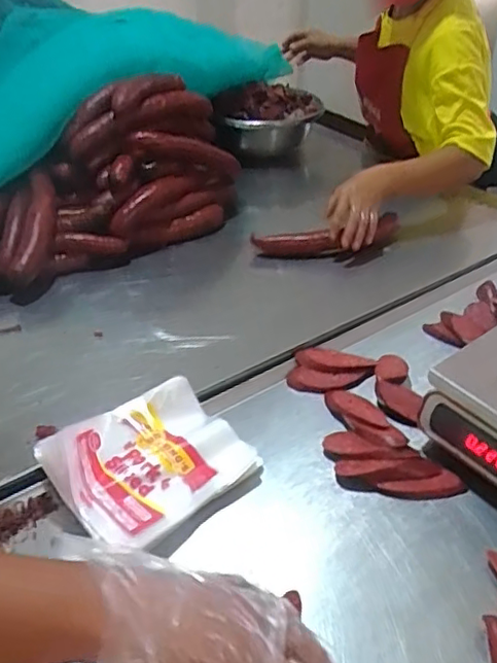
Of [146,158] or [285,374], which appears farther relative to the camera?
[146,158]

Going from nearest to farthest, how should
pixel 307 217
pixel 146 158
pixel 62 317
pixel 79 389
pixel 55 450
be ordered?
pixel 55 450 → pixel 79 389 → pixel 62 317 → pixel 146 158 → pixel 307 217

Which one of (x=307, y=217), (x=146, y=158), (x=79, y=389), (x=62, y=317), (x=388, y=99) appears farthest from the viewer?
(x=307, y=217)

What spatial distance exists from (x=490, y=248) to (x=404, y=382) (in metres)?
0.414

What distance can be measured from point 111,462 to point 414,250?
666mm

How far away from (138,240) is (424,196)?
0.538 m

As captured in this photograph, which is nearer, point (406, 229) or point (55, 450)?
point (55, 450)

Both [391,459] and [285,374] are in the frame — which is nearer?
[391,459]

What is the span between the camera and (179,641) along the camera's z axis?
1.367ft

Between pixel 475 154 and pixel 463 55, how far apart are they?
6.91 inches

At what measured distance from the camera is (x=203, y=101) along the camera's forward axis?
116.2 centimetres

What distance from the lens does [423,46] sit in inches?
45.92

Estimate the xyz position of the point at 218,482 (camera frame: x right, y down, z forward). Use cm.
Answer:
(-3.1, 15.9, 66.4)

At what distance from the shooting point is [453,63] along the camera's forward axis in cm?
110.6

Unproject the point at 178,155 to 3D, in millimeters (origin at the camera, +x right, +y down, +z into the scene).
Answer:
(-123, -310, 1102)

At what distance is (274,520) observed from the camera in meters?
0.655

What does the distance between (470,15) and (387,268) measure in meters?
0.511

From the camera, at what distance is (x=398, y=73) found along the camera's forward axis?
1.278 meters

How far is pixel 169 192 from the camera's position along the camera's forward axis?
3.559 feet

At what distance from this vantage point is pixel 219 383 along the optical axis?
791 mm

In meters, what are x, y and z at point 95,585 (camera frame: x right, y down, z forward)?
(-0.099, 0.163, 0.410)

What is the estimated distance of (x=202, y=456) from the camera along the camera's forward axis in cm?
68.1

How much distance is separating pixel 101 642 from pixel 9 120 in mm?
1022
